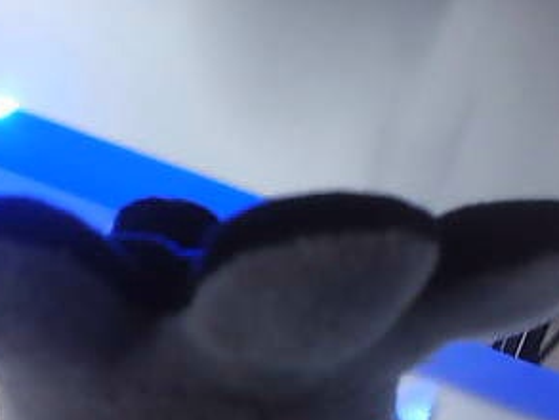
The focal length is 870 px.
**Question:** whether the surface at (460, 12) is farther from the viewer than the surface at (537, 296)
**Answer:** Yes

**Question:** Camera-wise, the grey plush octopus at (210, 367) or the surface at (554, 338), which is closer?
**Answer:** The grey plush octopus at (210, 367)

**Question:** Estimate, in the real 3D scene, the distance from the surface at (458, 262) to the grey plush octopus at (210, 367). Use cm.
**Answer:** 2.6 cm

